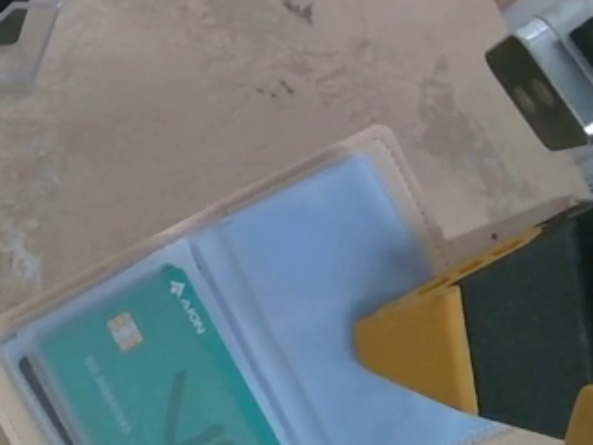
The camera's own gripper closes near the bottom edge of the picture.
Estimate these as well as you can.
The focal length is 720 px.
tool tip to the card holder seen at 375,282 along axis (mm):
114
the teal credit card seen at 169,422 camera depth (mm):
223
sideways alignment to the card holder seen at 375,282 (mm; positive means right):
53
